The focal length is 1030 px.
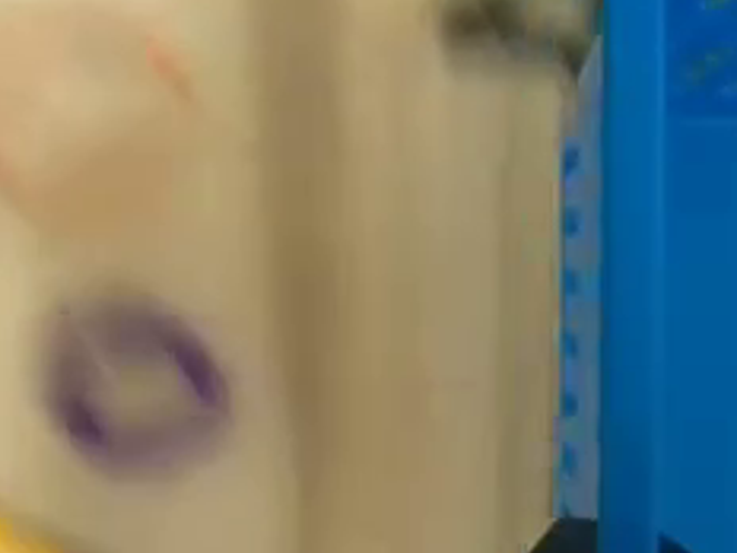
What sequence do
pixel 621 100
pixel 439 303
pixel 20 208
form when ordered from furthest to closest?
1. pixel 439 303
2. pixel 20 208
3. pixel 621 100

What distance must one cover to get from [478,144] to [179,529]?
0.164 metres

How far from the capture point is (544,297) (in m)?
0.369

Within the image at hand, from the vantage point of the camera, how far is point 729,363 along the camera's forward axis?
0.567 feet

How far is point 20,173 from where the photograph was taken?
1.091ft

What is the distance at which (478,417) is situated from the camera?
14.24 inches

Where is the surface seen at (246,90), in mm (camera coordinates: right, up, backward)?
(-37, 59, -348)

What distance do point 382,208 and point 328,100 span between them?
0.039 meters

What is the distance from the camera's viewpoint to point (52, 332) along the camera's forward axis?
1.090 feet

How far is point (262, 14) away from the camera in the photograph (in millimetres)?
350

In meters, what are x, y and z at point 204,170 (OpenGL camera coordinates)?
(-0.050, 0.033, -0.344)

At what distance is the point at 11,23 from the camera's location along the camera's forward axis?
334 mm

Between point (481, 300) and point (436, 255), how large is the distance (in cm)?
2.2

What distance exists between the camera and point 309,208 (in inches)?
13.82

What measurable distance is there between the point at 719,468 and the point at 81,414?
0.719 ft

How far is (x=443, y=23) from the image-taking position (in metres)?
0.363

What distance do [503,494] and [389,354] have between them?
0.216 ft

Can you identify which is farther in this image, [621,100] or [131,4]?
[131,4]

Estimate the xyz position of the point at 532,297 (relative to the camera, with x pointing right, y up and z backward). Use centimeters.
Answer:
(6.0, -0.8, -36.7)

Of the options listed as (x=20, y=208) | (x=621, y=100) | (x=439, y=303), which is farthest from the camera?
(x=439, y=303)

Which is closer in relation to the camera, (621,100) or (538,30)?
(621,100)
